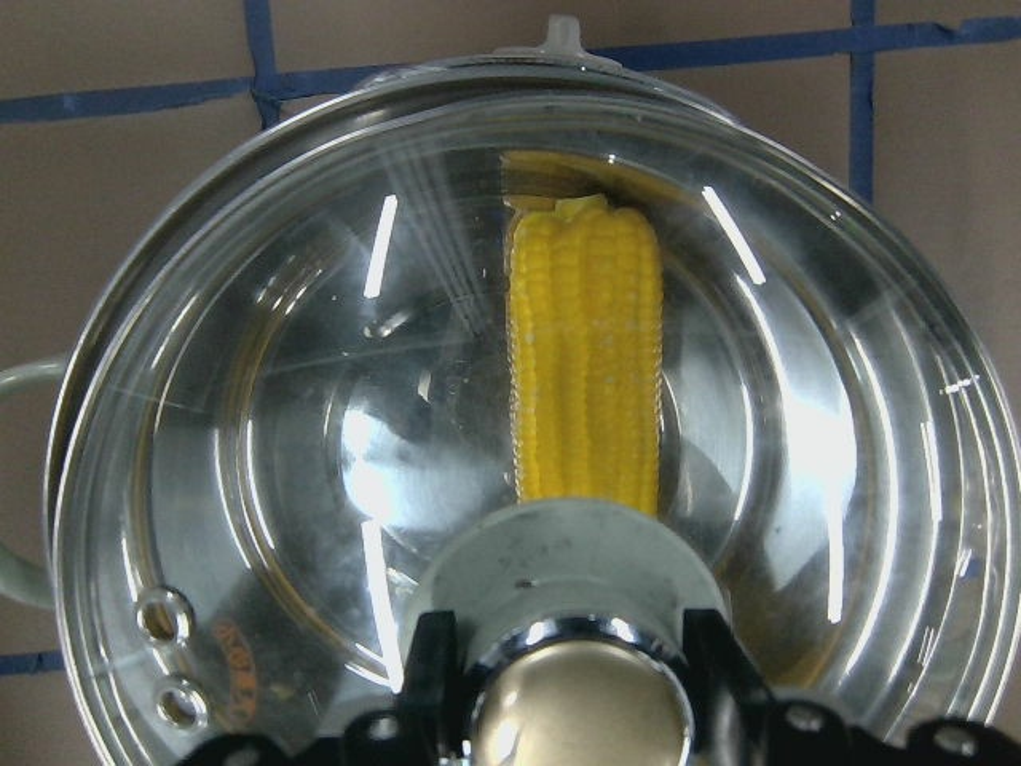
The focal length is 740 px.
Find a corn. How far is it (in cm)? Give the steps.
Position in the image: (586, 280)
Endpoints: (511, 355), (661, 355)
Span in pixels = 661 - 511 = 150 px
True span ~ 4.6 cm
Distance = focal length * true span / span in pixels = 740 * 4.6 / 150 = 22.7 cm
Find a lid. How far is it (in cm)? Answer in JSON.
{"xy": [289, 402], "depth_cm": 22.7}
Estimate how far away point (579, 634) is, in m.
0.124
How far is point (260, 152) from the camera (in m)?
0.159
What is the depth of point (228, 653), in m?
0.203
